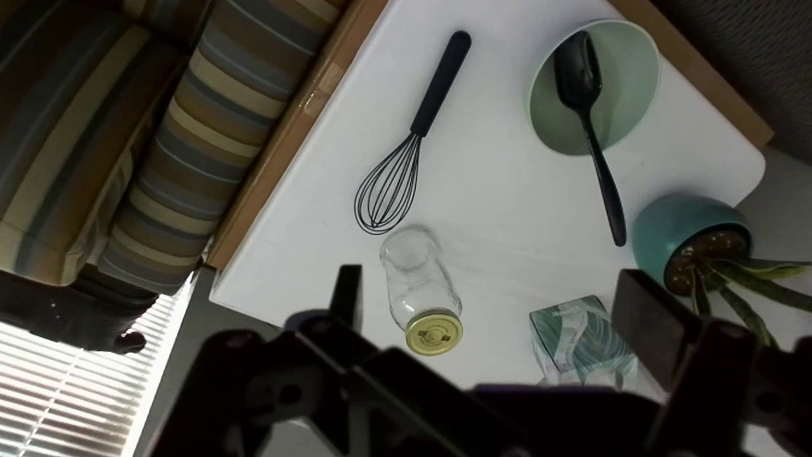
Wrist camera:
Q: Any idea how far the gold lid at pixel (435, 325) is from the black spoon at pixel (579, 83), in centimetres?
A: about 32.2 cm
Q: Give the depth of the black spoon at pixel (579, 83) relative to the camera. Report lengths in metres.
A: about 0.535 m
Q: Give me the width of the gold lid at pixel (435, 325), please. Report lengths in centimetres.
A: about 6.4 cm
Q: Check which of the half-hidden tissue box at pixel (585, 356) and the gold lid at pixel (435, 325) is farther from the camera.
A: the half-hidden tissue box
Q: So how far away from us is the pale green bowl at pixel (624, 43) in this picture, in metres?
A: about 0.520 m
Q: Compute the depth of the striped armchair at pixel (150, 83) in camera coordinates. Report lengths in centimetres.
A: about 64.4 cm
